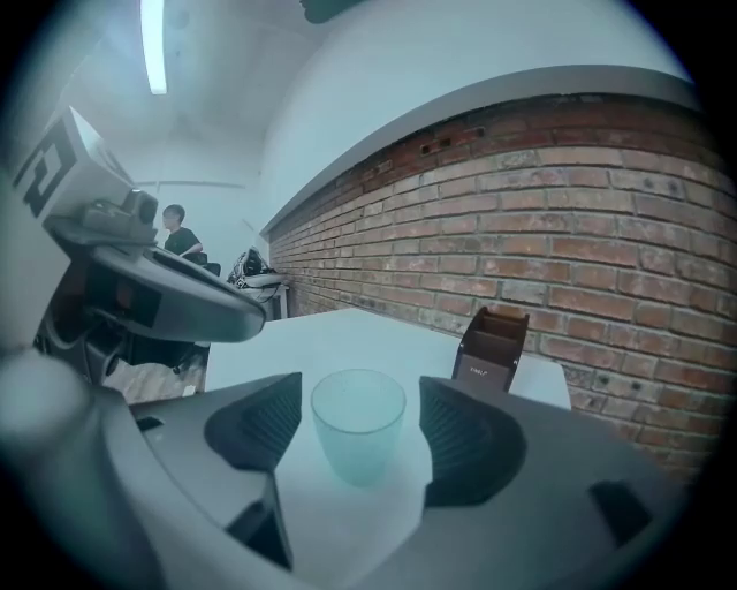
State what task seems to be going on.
The gripper seems to be about to grasp the translucent cup, or to have just released it.
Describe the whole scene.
A gripper with dark ridged pads is open around a translucent, pale bluish cup on a white table, with a brown open-topped holder farther back. A brick wall runs along the right side, and another piece of grey equipment is on the left. In the background, a person in a dark top is near a bag, and a bright strip light hangs overhead.
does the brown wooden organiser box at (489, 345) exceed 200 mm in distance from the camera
yes
